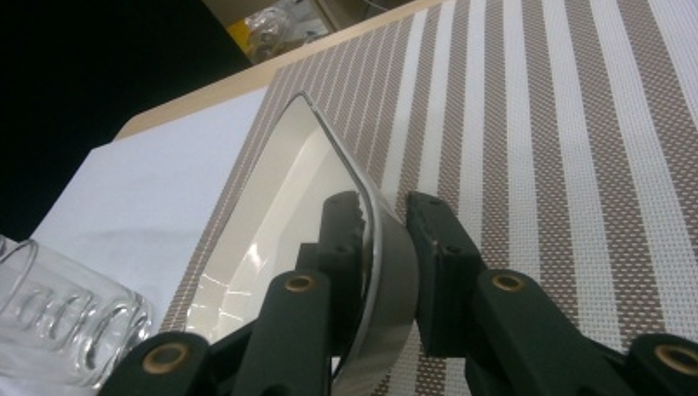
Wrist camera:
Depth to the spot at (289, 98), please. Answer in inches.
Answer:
Estimated at 13.1 inches.
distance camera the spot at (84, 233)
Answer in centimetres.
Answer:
Looks like 41.9 centimetres.
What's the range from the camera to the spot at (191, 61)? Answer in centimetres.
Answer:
The camera is 135.7 centimetres from the spot at (191, 61).
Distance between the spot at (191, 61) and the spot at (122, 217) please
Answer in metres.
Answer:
That's roughly 1.151 metres.
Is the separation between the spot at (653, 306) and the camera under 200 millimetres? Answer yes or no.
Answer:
yes
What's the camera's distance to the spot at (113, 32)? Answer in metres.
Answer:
Looks like 1.176 metres.
